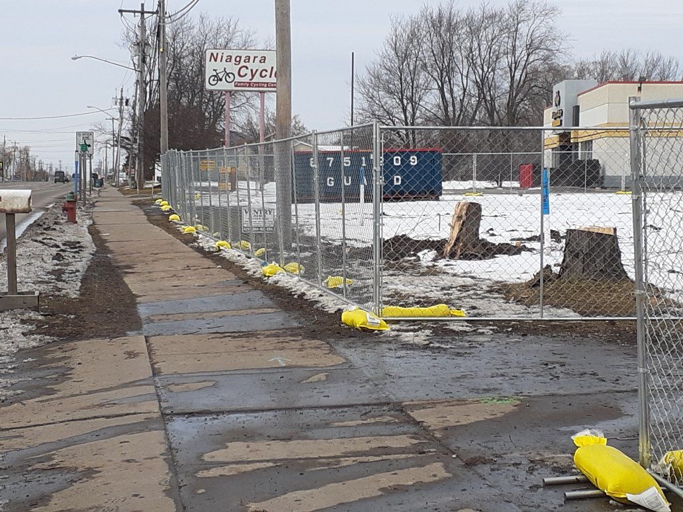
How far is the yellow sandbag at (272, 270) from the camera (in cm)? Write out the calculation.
Edges: (261, 274), (280, 266)
Actual span ≈ 29.8 cm
Span in pixels = √((280 − 261)² + (274 − 266)²) = 21 px
Focal length ≈ 840 px
Distance = focal length × actual span / span in pixels = 840 × 29.8 / 21 = 1192.0 cm
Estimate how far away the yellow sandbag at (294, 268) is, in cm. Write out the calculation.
Edges: (284, 266), (304, 270)
Actual span ≈ 30.3 cm
Span in pixels = √((304 − 284)² + (270 − 266)²) = 20 px
Distance = focal length × actual span / span in pixels = 840 × 30.3 / 20 = 1272.6 cm
